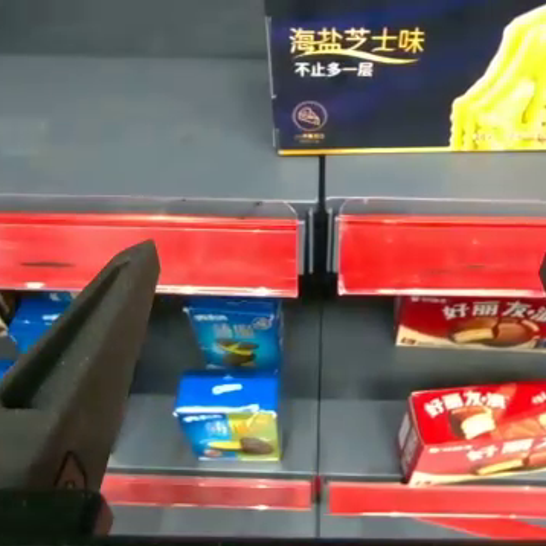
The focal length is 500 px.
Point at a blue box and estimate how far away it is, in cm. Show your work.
Location: (226, 404)
Opposite edges: (176, 415), (276, 415)
Apparent size = 276 - 176 = 100 px
Actual size ≈ 10.1 cm
Distance from the camera = focal length × actual size / apparent size = 500 × 10.1 / 100 = 50.5 cm
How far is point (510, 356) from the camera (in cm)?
65.8
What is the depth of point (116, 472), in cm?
58.0
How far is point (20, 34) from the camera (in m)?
0.346
